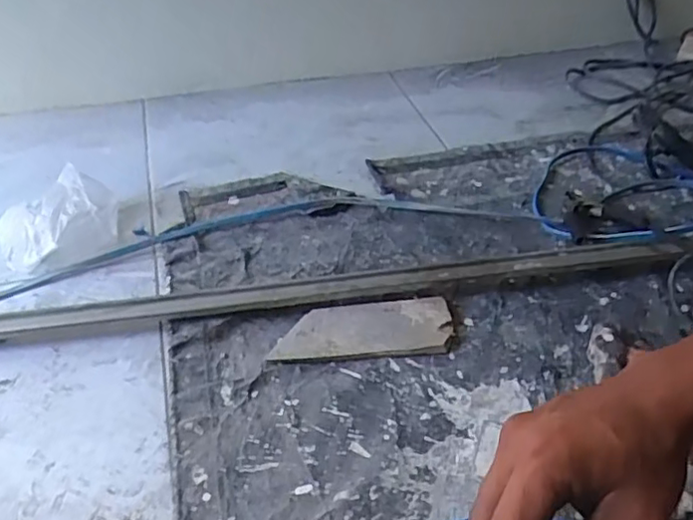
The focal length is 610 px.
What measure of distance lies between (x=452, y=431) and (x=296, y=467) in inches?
6.56

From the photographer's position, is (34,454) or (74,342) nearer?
(34,454)

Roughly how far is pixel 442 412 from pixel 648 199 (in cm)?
53.5

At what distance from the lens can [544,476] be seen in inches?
10.88

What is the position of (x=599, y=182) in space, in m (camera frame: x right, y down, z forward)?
(0.408, -0.124, 0.974)

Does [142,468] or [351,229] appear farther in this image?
[351,229]

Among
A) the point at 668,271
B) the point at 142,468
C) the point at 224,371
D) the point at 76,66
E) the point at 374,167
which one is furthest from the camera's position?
the point at 76,66

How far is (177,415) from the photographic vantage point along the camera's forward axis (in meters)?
0.656

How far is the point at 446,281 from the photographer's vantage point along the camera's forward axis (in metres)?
0.767

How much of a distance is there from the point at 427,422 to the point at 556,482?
0.381m

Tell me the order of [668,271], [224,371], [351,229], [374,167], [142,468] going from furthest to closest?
[374,167] → [351,229] → [668,271] → [224,371] → [142,468]

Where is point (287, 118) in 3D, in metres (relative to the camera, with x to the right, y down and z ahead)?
(-0.115, -0.276, 1.196)

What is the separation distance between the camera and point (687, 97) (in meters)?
1.182

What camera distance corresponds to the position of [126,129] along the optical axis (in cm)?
111.7

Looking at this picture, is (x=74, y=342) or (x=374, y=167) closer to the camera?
(x=74, y=342)

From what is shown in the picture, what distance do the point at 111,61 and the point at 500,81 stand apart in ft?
2.571

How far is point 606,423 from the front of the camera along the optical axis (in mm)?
287

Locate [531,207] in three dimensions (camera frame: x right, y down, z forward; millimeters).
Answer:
(283, -80, 929)

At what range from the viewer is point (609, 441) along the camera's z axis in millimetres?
280

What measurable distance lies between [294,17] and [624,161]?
0.589 metres

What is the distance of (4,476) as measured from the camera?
614mm

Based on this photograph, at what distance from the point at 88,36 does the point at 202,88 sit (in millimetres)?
228

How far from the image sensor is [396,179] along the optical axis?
979 millimetres
